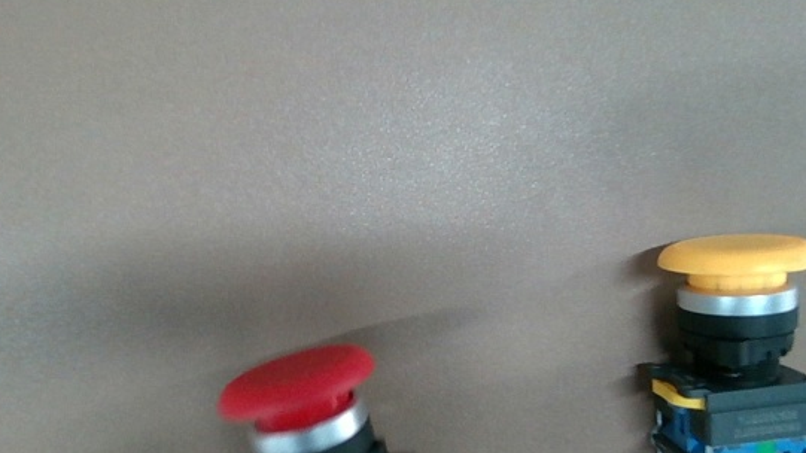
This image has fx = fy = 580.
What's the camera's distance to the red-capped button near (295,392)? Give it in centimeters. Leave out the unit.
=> 13.8
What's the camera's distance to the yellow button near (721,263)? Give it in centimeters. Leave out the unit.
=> 14.7
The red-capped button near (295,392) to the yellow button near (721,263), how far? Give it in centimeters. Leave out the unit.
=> 11.3
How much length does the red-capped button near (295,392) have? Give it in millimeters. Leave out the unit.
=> 39
